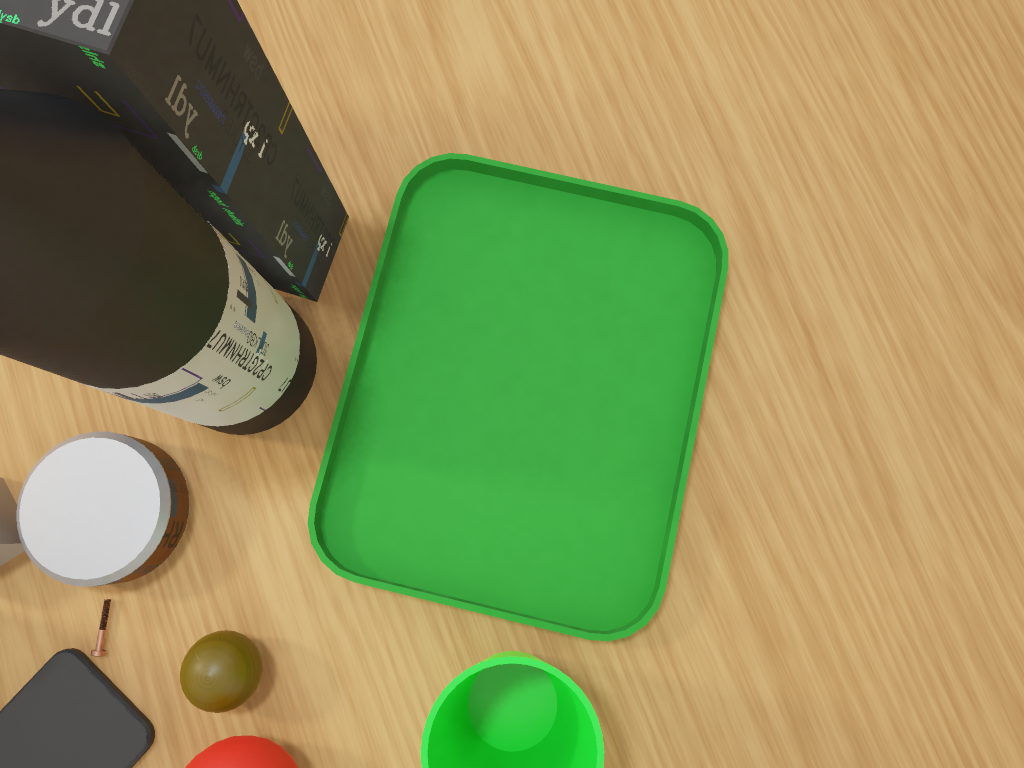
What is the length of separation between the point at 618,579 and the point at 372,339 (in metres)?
0.205

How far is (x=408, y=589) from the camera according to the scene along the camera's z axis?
0.450 metres

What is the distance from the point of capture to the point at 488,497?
0.474 meters

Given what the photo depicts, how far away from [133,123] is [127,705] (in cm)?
32.5

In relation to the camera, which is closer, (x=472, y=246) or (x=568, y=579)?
(x=568, y=579)

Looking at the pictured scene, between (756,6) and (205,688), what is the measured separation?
1.752 feet

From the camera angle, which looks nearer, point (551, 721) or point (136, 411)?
point (551, 721)

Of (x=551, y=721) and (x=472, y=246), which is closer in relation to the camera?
(x=551, y=721)

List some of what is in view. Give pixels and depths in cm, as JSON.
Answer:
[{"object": "can", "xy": [102, 509], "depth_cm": 44.2}, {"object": "bolt", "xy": [102, 630], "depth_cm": 45.8}]

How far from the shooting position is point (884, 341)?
49.4 cm

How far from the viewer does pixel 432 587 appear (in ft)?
1.525

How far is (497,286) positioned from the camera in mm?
498

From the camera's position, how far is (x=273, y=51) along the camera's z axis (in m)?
0.531

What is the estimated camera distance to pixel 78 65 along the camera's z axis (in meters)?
0.257

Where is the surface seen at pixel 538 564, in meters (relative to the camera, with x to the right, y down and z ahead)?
(0.015, 0.105, 0.467)

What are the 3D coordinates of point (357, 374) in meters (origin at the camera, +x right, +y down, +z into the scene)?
(-0.093, -0.006, 0.485)

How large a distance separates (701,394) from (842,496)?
0.343ft

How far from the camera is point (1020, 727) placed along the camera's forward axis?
453 millimetres
